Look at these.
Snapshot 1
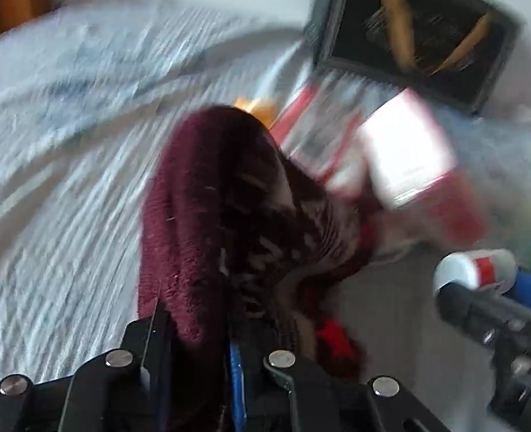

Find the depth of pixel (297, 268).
~16.8 centimetres
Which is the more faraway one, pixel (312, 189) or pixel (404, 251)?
pixel (404, 251)
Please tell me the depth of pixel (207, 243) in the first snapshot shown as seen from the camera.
~10.1 centimetres
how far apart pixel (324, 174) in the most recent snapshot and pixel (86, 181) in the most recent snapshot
~18.1 centimetres
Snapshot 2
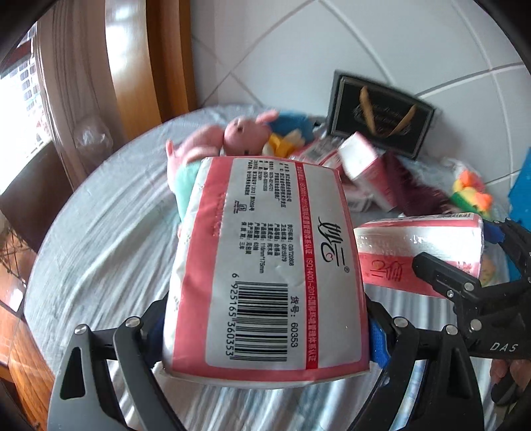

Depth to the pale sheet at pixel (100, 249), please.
~24.7 centimetres
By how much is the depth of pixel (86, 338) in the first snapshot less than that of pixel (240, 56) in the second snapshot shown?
33.6 centimetres
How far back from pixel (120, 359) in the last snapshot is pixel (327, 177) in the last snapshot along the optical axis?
~6.6 centimetres
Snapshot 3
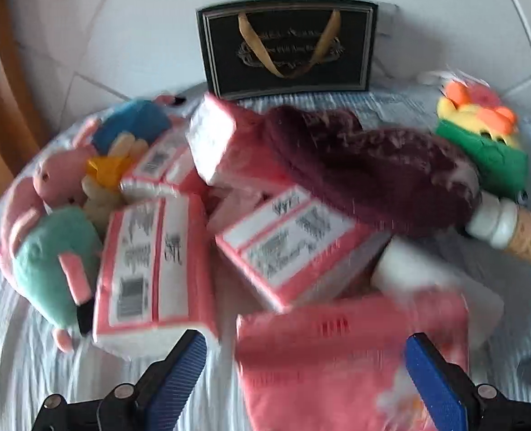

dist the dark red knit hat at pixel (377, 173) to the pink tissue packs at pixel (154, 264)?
~15.9 centimetres
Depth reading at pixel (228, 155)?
~20.6 centimetres
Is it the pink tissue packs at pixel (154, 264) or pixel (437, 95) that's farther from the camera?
pixel (437, 95)
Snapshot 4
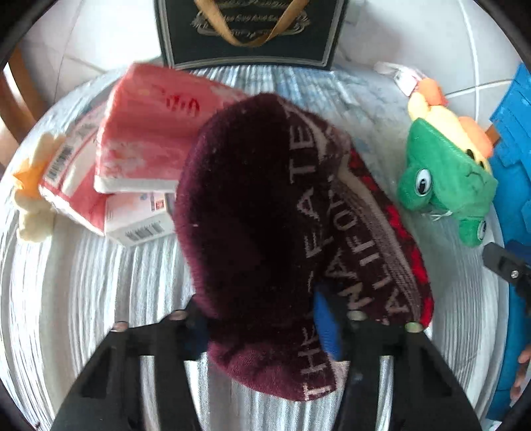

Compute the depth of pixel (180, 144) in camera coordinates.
~8.2 centimetres
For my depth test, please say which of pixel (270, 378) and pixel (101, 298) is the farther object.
pixel (101, 298)
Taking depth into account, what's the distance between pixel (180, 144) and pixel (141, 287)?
~10.2 centimetres
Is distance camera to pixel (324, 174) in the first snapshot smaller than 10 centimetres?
no
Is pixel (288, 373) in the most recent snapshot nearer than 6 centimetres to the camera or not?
no
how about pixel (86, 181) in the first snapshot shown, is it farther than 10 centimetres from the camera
yes
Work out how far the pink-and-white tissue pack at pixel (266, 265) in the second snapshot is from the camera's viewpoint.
~7.9 centimetres
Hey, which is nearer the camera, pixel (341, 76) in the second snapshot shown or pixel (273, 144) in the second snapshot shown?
pixel (273, 144) in the second snapshot shown
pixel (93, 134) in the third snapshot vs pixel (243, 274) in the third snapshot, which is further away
pixel (93, 134) in the third snapshot
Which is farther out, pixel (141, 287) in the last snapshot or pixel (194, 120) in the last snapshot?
pixel (141, 287) in the last snapshot
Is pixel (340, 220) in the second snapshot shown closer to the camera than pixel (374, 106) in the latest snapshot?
yes
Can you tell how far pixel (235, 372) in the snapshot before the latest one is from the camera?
~17.2 centimetres
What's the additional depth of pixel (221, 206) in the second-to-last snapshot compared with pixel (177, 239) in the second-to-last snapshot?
~4.8 centimetres
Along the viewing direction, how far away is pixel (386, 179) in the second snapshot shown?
~24.7 centimetres
